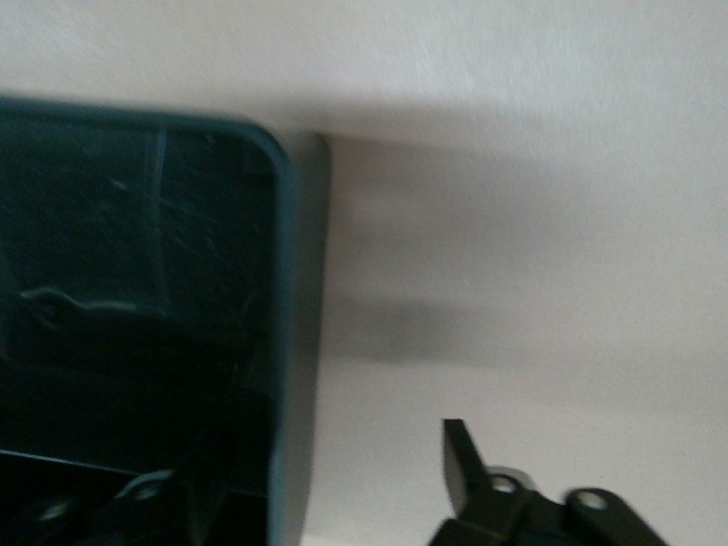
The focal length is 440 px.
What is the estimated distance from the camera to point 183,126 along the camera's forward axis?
12.7cm

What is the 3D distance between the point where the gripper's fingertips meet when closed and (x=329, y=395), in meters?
0.10

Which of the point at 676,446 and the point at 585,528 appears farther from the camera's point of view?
the point at 676,446

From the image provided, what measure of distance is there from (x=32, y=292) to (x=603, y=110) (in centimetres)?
28.4

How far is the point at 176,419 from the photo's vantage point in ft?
0.74

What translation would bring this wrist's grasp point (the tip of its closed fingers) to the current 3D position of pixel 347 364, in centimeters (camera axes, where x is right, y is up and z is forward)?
(0.0, 0.9, 8.6)

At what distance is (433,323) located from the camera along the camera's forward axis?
235 mm

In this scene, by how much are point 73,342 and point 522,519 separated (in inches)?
8.85

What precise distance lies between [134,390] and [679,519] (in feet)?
1.06

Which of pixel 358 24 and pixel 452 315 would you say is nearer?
pixel 358 24

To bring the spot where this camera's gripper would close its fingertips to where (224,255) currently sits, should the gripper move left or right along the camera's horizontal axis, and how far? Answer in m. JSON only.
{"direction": "left", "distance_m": 0.056}

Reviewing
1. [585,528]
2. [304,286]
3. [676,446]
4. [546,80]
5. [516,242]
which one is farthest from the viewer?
[676,446]

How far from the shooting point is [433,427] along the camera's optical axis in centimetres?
25.9

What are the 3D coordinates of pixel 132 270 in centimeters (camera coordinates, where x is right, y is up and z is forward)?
(-11.4, 0.2, 21.3)

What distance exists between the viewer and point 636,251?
21.1 cm

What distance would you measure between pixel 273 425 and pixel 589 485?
22.1 centimetres

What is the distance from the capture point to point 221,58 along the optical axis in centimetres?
20.0

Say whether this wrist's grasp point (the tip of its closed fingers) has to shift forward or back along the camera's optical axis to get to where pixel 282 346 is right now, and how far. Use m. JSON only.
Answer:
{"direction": "back", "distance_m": 0.037}

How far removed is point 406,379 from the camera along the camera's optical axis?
24.9cm

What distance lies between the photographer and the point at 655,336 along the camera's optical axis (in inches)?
8.83

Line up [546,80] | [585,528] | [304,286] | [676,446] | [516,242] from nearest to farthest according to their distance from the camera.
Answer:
[585,528] < [304,286] < [546,80] < [516,242] < [676,446]

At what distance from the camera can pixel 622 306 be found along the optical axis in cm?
22.1

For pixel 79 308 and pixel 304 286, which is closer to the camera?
pixel 304 286

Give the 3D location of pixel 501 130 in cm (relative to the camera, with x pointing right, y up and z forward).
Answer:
(6.1, 6.5, 19.8)

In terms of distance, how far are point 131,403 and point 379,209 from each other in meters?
0.16

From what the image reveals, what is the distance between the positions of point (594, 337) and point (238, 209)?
0.622 feet

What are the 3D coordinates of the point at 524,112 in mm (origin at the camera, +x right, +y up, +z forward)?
(70, 72, 194)
